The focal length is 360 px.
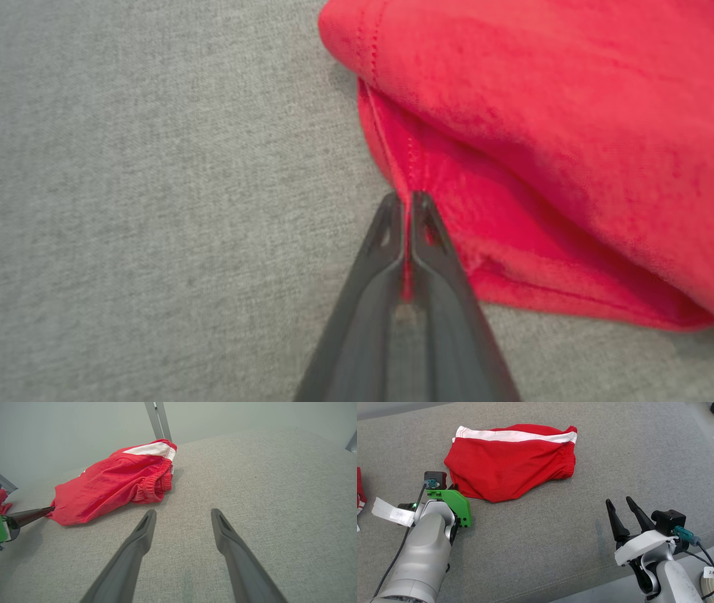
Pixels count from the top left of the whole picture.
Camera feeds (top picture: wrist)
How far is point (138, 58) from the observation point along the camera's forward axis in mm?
135

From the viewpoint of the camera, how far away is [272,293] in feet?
0.32

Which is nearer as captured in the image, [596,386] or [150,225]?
[596,386]

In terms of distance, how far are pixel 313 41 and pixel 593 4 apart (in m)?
0.10

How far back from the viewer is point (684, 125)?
0.07m

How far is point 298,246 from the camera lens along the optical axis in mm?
102

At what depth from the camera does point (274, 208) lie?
10.7 cm

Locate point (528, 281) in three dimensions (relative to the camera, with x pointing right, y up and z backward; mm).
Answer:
(45, -21, -89)

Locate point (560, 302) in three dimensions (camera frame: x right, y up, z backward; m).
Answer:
(0.053, -0.027, -0.088)

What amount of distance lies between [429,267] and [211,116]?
89 millimetres

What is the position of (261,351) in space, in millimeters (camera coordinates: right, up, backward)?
(-24, -38, -93)

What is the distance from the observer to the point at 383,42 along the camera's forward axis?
0.321ft

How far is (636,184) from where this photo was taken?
0.07 metres

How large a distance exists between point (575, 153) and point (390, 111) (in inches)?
2.08

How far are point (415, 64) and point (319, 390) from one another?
8.0 cm

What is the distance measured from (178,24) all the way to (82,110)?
0.05m

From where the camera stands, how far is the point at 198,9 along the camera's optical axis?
143mm

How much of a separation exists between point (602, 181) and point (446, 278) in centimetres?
4.5

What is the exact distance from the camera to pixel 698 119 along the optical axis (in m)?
0.08

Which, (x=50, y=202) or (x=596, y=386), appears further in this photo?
(x=50, y=202)

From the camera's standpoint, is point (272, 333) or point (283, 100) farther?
point (283, 100)
